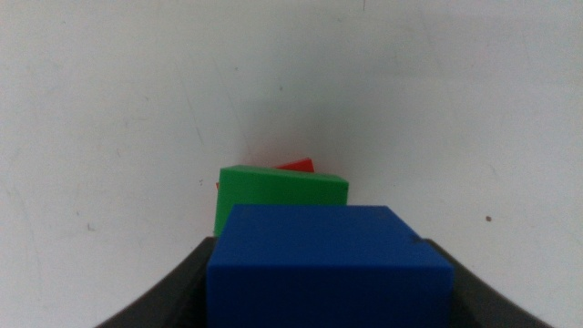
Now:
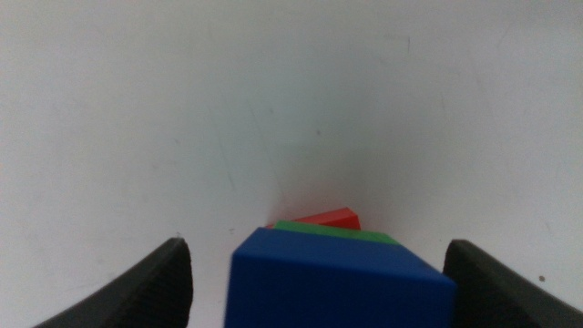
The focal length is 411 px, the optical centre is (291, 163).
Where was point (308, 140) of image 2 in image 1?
[271, 95]
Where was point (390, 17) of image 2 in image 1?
out of view
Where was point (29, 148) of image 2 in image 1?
[4, 107]
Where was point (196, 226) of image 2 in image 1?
[167, 178]
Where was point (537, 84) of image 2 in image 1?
[486, 38]
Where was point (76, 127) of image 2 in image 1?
[48, 86]
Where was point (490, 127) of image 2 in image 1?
[441, 79]
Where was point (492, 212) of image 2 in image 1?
[442, 159]
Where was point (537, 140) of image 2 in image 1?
[485, 91]
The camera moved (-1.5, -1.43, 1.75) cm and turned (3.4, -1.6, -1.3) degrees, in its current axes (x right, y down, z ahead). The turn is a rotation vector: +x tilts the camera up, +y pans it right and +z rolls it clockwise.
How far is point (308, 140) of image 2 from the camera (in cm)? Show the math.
In image 1: (271, 95)
Lens distortion: small
With the camera's turn undone = (271, 95) rotated by (-3.4, 1.6, 1.3) degrees = (284, 120)
Parallax in x = 284 − 308 = -24 px
Pixels from centre = 284 − 291 = -7 px
Depth = (focal length × move right − pixels from centre × move ahead) / parallax = (411 × (-1.5) − (-7) × 1.75) / (-24) = (-616.5 − (-12.25)) / (-24) = -604.25 / (-24) = 25.2 cm
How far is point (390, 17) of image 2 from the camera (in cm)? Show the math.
In image 1: out of view, so can't triangulate
Depth ≈ 26.2 cm
